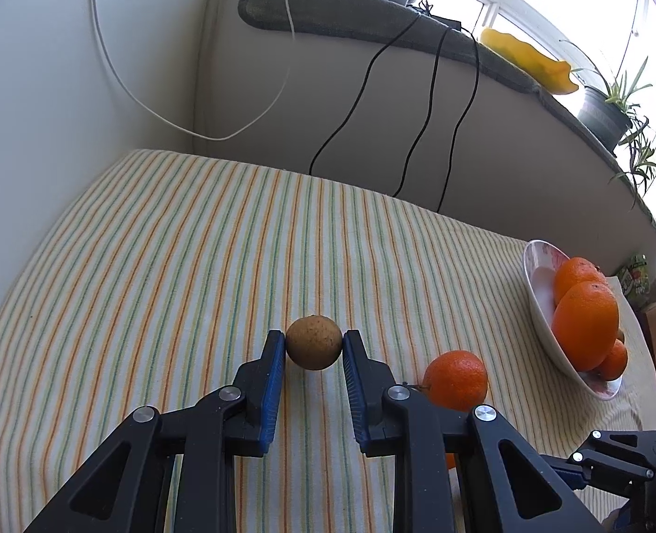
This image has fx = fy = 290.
what depth is the small brown round fruit at (313, 342) at
(in centimeters)
11.5
Please give distance of the surface at (438, 55) from the small brown round fruit at (313, 342). (in centimeters)
35.5
Relative to the camera, is the surface at (438, 55) farther off than the striped cloth at (156, 258)? Write 1 for yes and 0 for no.
1
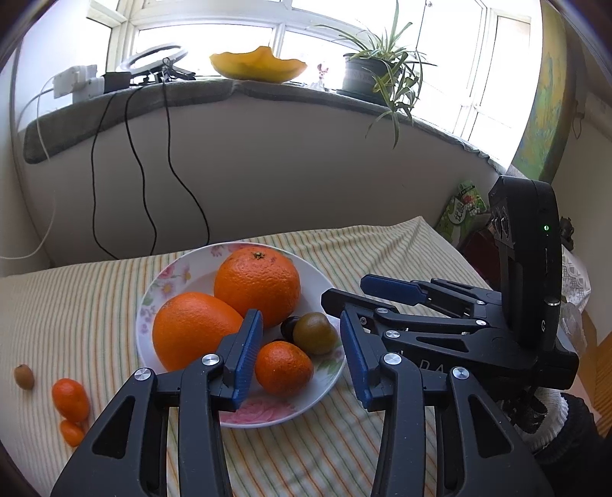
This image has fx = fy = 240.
what depth is the surface at (164, 265) at
(in centimeters)
23.4
Please give distance of the crowded plate at (161, 291) from the surface at (357, 283). (in centimeters)
21.0
Relative to the camera, is the surface at (357, 283) farther off than the crowded plate at (161, 291)? Write 1 for yes and 0 for no.
1
